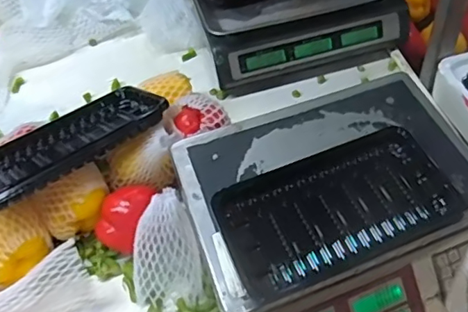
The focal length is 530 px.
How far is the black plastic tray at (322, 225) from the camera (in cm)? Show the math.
Edge pixels: (228, 251), (443, 172)
Physical size ≈ 25.1 cm
Size in the image = √((443 − 228)² + (251 − 172)²) = 229 px
Distance from the camera = focal length × physical size / size in the image = 530 × 25.1 / 229 = 58.1 cm
